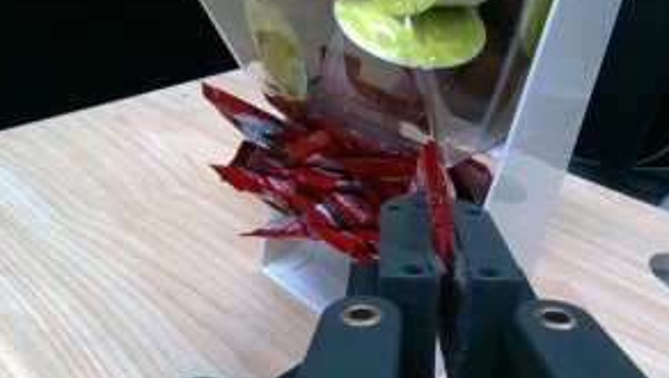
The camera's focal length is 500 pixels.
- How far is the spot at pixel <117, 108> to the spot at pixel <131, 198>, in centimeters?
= 18.1
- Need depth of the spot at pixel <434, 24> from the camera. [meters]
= 0.170
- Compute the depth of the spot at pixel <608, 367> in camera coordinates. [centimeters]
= 5.7
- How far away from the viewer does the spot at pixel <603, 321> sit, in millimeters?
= 296
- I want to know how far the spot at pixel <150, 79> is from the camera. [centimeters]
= 107.1
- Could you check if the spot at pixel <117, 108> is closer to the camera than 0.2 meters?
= nope
